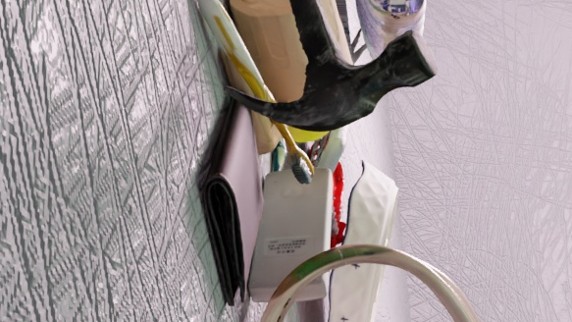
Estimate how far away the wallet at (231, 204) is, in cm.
60.5
